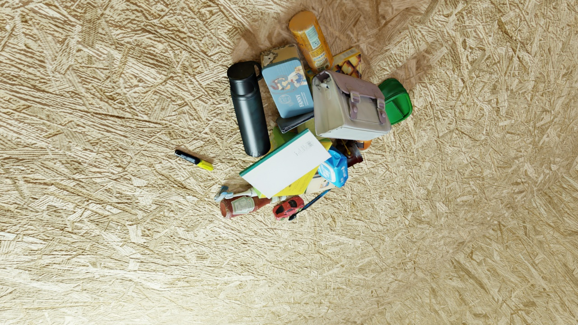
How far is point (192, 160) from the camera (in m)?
1.01
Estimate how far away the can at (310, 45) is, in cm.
89.3
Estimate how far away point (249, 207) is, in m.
1.19
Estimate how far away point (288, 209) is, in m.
1.31
